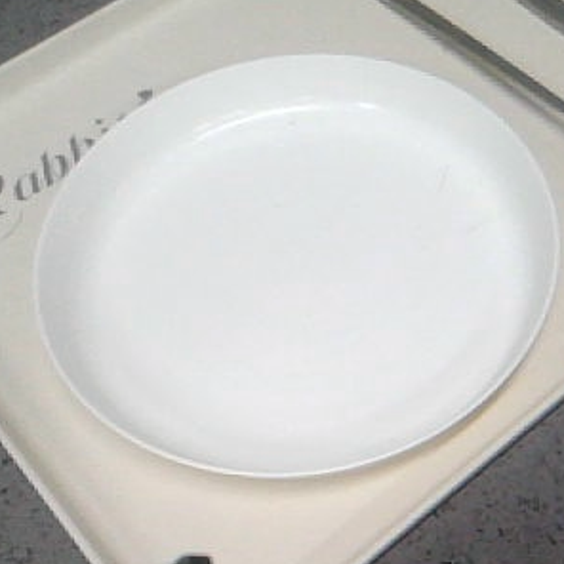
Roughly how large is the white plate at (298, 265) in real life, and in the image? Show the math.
Real size ≈ 18.4 cm
Opposite edges: (35, 265), (557, 265)
Size in pixels = 557 - 35 = 522 px
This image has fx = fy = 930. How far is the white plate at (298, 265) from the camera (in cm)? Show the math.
Distance = focal length · real size / size in pixels = 930 · 18.4 / 522 = 32.8 cm
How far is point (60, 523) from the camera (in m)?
0.30
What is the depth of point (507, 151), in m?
0.35
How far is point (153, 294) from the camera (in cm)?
34.4
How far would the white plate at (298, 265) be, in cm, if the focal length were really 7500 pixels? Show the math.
Distance = focal length · real size / size in pixels = 7500 · 18.4 / 522 = 264.4 cm
